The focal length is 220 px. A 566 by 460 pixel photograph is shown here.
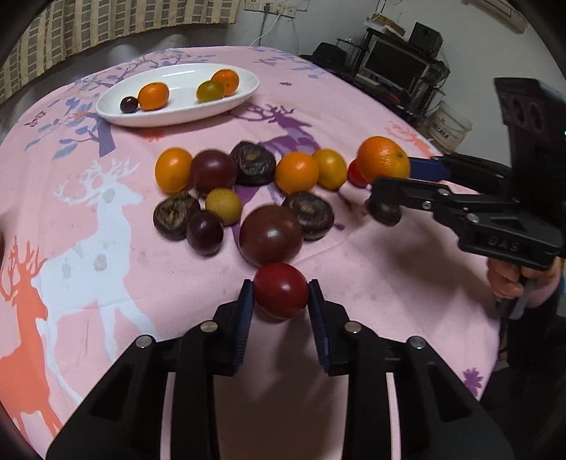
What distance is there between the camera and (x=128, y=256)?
126 mm

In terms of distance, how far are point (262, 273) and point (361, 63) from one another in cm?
170.6

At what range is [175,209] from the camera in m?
0.136

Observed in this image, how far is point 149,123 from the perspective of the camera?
183mm

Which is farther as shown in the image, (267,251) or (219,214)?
(219,214)

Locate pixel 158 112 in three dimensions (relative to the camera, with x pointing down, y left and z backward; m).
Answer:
(-0.123, 0.124, -0.172)

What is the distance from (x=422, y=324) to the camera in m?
0.139

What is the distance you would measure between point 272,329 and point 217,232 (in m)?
0.069

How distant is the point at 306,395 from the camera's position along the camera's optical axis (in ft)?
0.333

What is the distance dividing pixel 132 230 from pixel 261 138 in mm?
167

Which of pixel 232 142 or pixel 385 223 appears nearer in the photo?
pixel 385 223

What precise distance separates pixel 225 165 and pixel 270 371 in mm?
142

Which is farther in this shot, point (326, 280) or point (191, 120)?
point (191, 120)

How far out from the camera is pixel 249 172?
0.577 feet

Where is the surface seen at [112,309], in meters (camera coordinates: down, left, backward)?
(0.049, 0.107, -0.102)

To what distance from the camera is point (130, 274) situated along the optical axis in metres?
0.120

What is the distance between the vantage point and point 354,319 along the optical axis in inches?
5.28

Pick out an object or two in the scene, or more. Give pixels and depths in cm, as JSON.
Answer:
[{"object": "pink bench", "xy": [371, 283], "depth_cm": 15.4}, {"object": "dark plum", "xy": [271, 235], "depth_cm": 12.2}]
